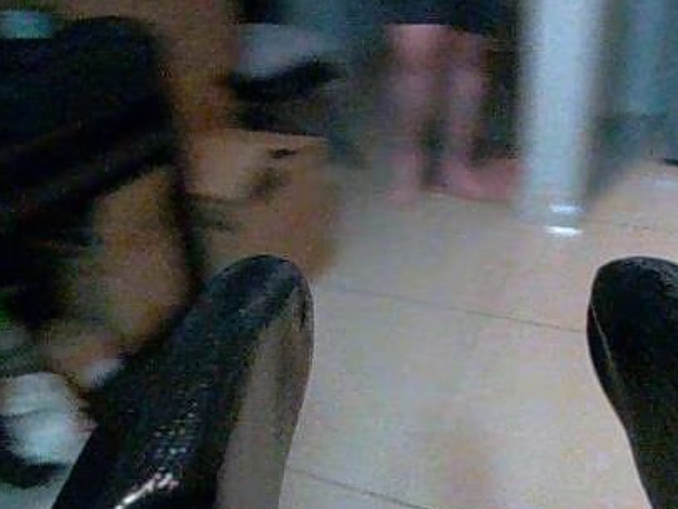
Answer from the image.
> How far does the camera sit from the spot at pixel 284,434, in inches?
It's roughly 4.0in from the lens.
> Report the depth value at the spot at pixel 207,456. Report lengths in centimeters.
I'd say 6.7cm.
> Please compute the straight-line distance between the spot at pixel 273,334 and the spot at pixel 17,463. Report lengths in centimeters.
roughly 110.7cm
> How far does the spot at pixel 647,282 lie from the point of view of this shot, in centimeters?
Depth: 8.5cm.
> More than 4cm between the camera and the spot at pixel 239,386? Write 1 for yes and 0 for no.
1
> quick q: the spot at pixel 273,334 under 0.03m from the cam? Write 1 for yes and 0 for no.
0
